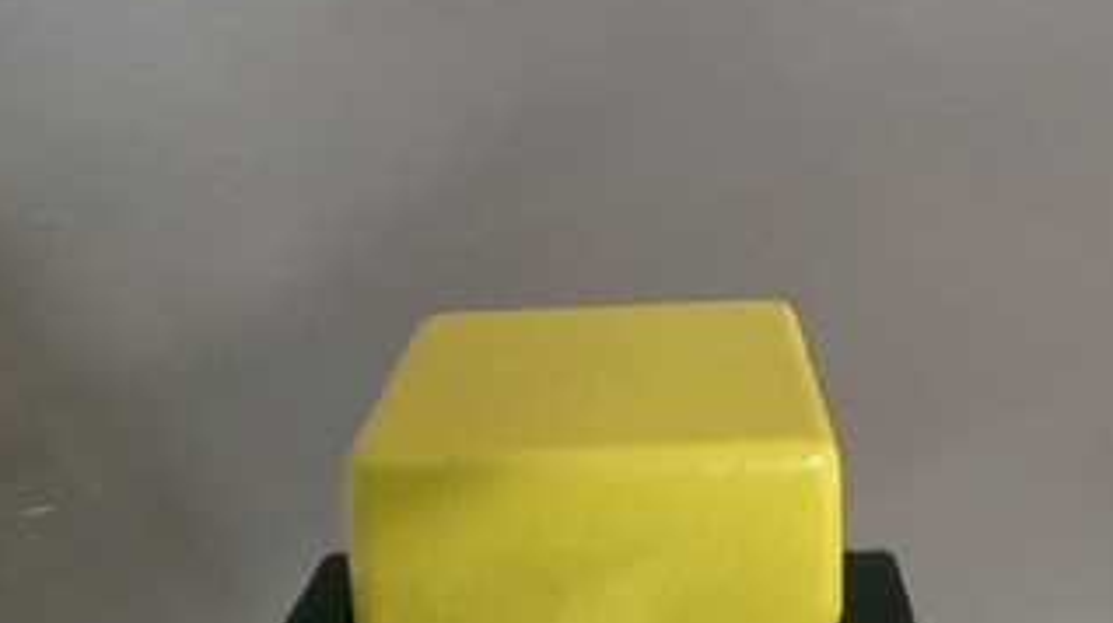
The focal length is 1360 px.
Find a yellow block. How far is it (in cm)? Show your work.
Pixel: (593, 495)
Opposite edges: (355, 610), (838, 589)
Apparent size = sqrt((838 - 355)^2 + (610 - 589)^2) = 483 px
Real size ≈ 4.8 cm
Depth = focal length * real size / apparent size = 1360 * 4.8 / 483 = 13.5 cm
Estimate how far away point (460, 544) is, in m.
0.132
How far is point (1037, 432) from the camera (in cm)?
47.6
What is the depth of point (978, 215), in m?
0.451
